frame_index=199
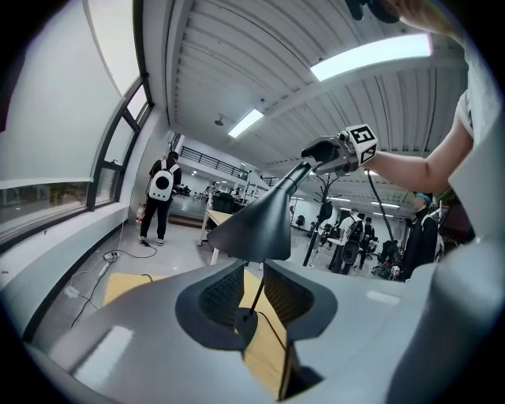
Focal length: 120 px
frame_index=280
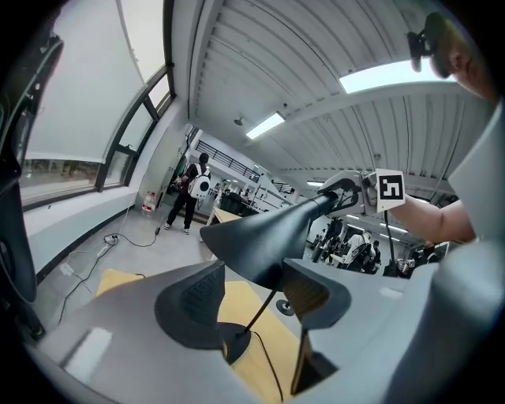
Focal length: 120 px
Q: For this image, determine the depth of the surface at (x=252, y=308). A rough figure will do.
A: around 0.4 metres
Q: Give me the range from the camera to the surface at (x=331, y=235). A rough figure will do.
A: around 1.2 metres
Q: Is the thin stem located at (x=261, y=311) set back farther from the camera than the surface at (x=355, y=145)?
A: no
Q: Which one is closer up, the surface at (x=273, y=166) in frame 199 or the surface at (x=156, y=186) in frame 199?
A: the surface at (x=156, y=186) in frame 199
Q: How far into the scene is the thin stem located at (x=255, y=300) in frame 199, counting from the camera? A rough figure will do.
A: around 0.3 metres
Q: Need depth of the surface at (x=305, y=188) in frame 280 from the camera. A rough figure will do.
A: around 4.4 metres
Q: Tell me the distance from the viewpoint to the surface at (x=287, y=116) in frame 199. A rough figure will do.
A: around 1.9 metres
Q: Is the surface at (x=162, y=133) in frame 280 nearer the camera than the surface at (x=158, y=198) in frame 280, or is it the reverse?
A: the surface at (x=162, y=133) in frame 280
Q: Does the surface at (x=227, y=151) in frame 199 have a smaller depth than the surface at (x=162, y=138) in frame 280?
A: no
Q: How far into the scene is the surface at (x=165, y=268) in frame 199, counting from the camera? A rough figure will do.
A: around 1.2 metres
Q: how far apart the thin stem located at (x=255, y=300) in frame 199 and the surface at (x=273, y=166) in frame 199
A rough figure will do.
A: around 4.5 metres
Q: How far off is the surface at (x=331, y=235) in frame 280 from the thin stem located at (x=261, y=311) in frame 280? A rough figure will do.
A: around 1.4 metres
